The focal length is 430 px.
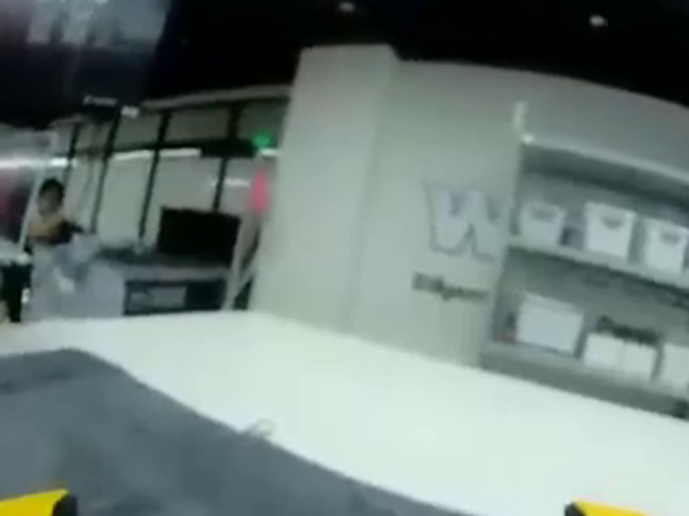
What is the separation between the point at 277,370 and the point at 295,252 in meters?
2.238

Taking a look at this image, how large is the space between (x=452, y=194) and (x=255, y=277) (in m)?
1.494

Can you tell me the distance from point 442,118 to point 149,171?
3.072 meters

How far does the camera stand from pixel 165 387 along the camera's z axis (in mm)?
542

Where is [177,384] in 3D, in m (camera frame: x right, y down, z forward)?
(-0.234, 0.177, 0.558)

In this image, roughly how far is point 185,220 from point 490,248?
2512 mm

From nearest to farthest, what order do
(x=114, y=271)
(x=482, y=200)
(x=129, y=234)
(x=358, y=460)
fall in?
1. (x=358, y=460)
2. (x=114, y=271)
3. (x=482, y=200)
4. (x=129, y=234)

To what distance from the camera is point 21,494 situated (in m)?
0.217

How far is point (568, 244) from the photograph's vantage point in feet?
7.165

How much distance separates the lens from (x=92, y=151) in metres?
4.579

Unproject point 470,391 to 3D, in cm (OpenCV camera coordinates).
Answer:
(27.4, 27.8, 86.6)

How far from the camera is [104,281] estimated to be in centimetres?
220.9

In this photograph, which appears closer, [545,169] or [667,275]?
[667,275]

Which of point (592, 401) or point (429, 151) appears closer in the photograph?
point (592, 401)

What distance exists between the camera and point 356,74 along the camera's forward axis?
293.2 cm

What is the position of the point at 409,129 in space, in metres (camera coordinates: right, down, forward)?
(0.470, -0.924, 2.972)

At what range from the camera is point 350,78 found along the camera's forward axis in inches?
115.92

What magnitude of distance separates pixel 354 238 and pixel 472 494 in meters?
2.490

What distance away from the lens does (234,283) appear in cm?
293.3

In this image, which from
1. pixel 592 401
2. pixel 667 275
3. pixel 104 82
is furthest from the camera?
pixel 667 275

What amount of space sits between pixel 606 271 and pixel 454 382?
2.074 m

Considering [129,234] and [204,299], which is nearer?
[204,299]

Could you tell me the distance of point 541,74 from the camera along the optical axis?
104.68 inches
